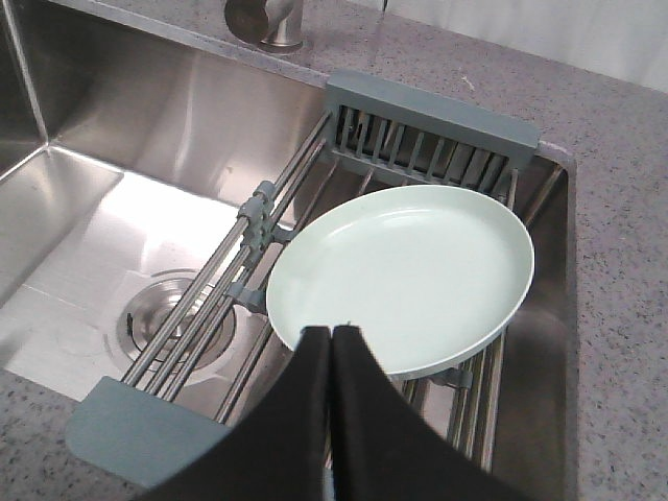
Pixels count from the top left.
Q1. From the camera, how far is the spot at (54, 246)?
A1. 0.544 metres

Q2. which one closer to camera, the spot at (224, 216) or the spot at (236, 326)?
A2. the spot at (236, 326)

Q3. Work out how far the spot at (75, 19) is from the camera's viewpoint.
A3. 0.528 metres

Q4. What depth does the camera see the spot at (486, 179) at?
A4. 0.482 metres

